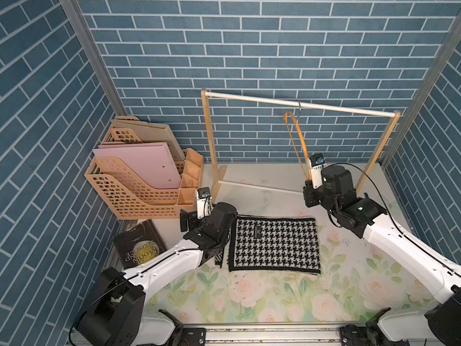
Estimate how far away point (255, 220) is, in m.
1.00
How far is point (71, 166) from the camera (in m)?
0.77
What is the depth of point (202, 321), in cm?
79.5
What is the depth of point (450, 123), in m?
0.86
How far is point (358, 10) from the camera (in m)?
0.77
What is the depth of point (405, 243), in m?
0.49
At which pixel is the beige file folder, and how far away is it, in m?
(150, 132), 0.966 m
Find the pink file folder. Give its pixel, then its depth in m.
(152, 165), 0.929 m
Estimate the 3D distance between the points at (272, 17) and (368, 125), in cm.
60.1
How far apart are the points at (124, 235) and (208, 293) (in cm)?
40.8
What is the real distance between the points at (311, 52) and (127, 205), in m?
0.87
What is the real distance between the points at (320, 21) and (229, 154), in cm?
66.2
